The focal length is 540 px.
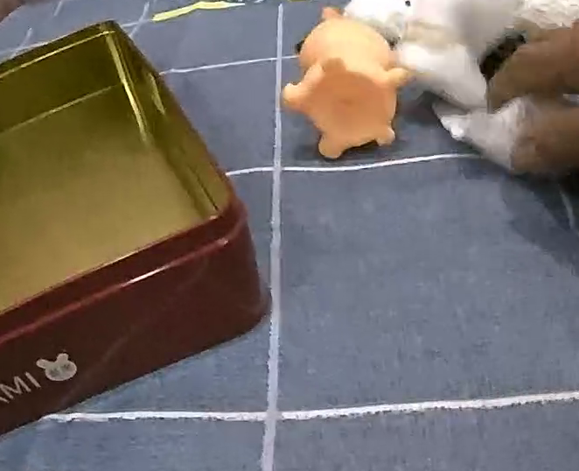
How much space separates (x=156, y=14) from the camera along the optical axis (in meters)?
0.451

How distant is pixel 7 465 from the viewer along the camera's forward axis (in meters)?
0.155

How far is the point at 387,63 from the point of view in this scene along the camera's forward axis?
0.802 feet

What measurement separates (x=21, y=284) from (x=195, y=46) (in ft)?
0.765

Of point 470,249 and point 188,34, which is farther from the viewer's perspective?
point 188,34

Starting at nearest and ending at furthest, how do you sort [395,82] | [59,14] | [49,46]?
[395,82] < [49,46] < [59,14]

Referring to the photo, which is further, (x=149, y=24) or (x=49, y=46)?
(x=149, y=24)

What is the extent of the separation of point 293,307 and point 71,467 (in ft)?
0.312

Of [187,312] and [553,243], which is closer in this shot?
[187,312]

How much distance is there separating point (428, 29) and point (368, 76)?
0.138 feet

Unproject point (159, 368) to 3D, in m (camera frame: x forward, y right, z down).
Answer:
(0.178, -0.045, 0.046)

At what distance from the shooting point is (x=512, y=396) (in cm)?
15.5

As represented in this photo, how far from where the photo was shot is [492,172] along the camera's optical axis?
0.774 feet

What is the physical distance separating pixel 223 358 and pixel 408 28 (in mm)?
176

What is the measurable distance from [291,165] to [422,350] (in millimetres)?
119

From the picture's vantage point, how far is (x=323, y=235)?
0.717 feet

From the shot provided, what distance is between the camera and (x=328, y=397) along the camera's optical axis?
0.163 metres

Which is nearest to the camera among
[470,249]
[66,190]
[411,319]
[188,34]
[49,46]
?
[411,319]

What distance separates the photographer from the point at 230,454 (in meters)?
0.152

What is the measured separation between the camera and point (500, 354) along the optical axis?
0.548 ft

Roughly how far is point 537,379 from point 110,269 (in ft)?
0.451

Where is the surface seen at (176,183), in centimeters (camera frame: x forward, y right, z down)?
(25.6, -5.4, -2.6)

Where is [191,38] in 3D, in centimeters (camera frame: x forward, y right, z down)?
(39.4, -7.0, -15.4)
